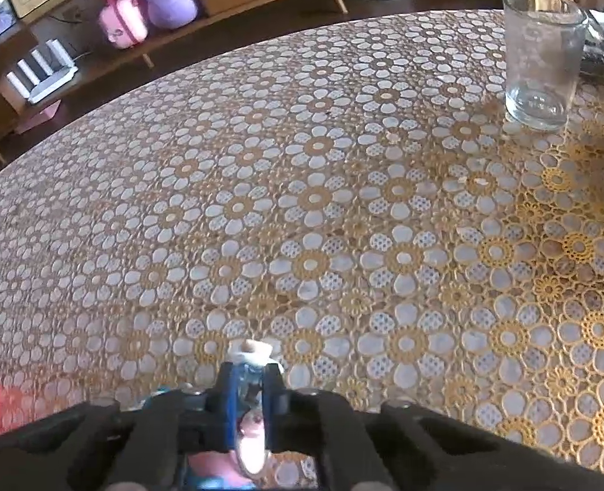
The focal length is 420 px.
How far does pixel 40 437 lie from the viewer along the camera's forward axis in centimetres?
6.4

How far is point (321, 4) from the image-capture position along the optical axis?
1.414 meters

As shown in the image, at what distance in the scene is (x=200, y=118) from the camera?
1.058ft

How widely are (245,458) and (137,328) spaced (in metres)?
0.124

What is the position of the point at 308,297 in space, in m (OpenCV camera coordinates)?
(0.003, 0.026, 0.206)

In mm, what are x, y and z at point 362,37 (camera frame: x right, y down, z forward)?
(57, -183, 335)

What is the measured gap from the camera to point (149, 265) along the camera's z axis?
0.246m

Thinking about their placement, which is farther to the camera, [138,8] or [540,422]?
[138,8]

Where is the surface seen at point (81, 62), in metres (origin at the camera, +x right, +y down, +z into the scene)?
(-0.866, -0.764, 1.407)

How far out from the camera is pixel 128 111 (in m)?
0.368

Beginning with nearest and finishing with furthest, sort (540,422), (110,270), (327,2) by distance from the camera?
(540,422)
(110,270)
(327,2)

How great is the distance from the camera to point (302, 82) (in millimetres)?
314

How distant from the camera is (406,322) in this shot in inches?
7.33

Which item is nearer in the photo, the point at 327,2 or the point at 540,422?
the point at 540,422

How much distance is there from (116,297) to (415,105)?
0.232 meters

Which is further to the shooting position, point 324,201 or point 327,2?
point 327,2

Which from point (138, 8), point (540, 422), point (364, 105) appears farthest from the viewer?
point (138, 8)

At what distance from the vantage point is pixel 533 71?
20.3 cm

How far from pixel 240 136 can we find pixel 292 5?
146.7cm

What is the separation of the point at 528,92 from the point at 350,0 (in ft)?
4.724

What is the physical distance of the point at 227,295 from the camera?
219 millimetres

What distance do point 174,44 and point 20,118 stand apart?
0.704 meters

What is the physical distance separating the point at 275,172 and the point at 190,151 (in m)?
0.079
